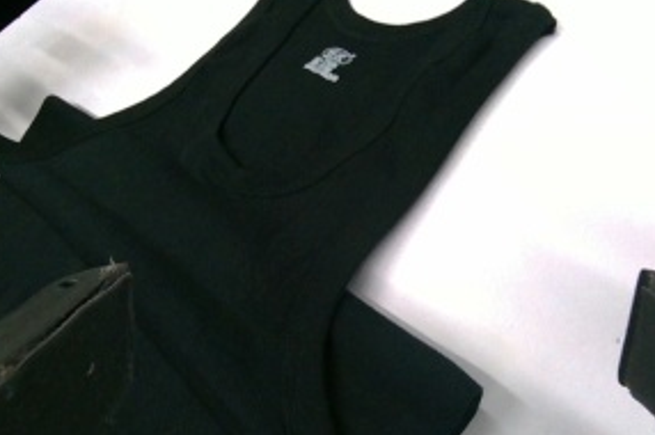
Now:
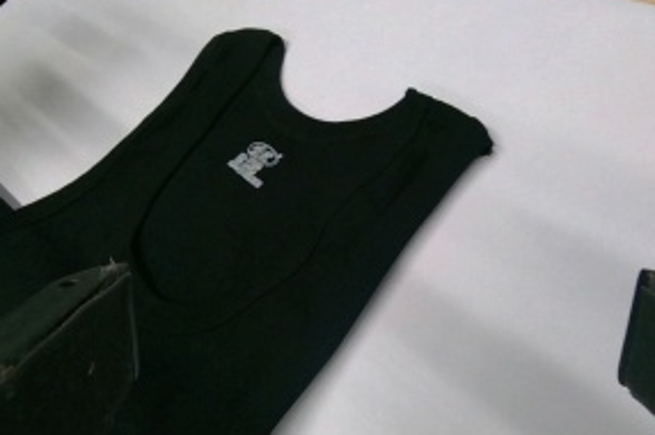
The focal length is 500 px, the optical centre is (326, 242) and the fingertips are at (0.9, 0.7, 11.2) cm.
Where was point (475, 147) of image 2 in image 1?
[538, 29]
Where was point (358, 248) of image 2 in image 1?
[434, 115]
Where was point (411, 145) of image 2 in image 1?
[476, 34]
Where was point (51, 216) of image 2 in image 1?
[139, 120]
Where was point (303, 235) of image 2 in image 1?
[381, 111]
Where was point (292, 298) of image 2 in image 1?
[374, 159]
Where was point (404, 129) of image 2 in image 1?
[470, 22]
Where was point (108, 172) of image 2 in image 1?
[190, 83]
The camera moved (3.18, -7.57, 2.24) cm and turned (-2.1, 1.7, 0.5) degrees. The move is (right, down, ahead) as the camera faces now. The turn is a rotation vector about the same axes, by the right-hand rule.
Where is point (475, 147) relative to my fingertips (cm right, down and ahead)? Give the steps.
Match in image 1: (538, 29)
Lens distortion: small
Corrected for the turn = (538, 29) rotated by (2.1, -1.7, -0.5) degrees = (522, 8)
Disparity in y = 8 − 147 = -139 px
Pixels from centre = 8 − 242 = -234 px
Depth = (focal length × move down − pixels from centre × move ahead) ÷ disparity = (500 × (-7.57) − (-234) × 2.24) ÷ (-139) = (-3785 − (-524.16)) ÷ (-139) = -3260.84 ÷ (-139) = 23.5 cm
Right of the camera = (x − centre x) × depth ÷ focal length = (475 − 326) × 23.5 ÷ 500 = 7.0 cm
Down from the camera = (y − centre y) × depth ÷ focal length = (147 − 242) × 23.5 ÷ 500 = -4.5 cm
From the fingertips = (right, down, depth) − fingertips = (7.0, -4.5, 23.5) − (0.9, 0.7, 11.2) = (6.1, -5.2, 12.3) cm
Is that point where the fingertips would close? no
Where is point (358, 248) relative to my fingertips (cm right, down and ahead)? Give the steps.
Match in image 1: (434, 115)
Lens distortion: small
Corrected for the turn = (434, 115) rotated by (2.1, -1.7, -0.5) degrees = (418, 95)
Disparity in y = 95 − 248 = -153 px
Pixels from centre = 95 − 242 = -147 px
Depth = (focal length × move down − pixels from centre × move ahead) ÷ disparity = (500 × (-7.57) − (-147) × 2.24) ÷ (-153) = (-3785 − (-329.28)) ÷ (-153) = -3455.72 ÷ (-153) = 22.6 cm
Right of the camera = (x − centre x) × depth ÷ focal length = (358 − 326) × 22.6 ÷ 500 = 1.4 cm
Down from the camera = (y − centre y) × depth ÷ focal length = (248 − 242) × 22.6 ÷ 500 = 0.3 cm
From the fingertips = (right, down, depth) − fingertips = (1.4, 0.3, 22.6) − (0.9, 0.7, 11.2) = (0.5, -0.4, 11.4) cm
Is that point where the fingertips would close? no
